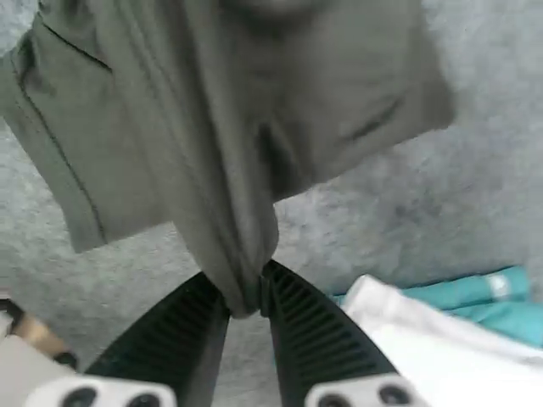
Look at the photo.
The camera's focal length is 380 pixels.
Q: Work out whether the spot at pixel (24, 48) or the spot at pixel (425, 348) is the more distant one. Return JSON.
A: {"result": "spot at pixel (425, 348)"}
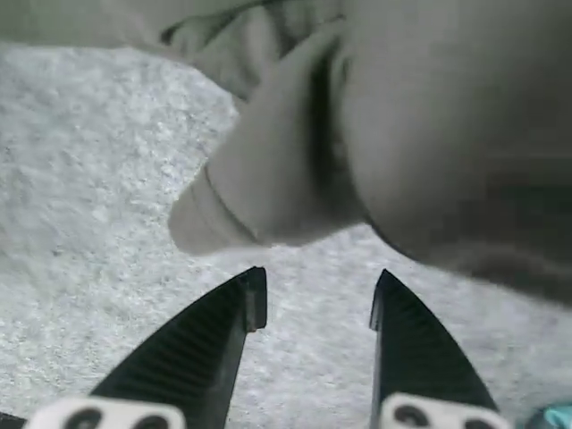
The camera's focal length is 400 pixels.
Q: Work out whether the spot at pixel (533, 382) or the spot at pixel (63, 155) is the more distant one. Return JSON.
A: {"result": "spot at pixel (533, 382)"}
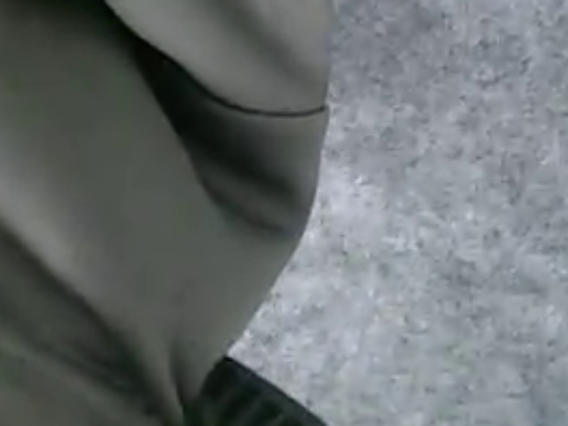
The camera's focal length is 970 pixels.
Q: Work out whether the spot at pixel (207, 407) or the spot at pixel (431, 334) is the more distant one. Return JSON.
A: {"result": "spot at pixel (431, 334)"}
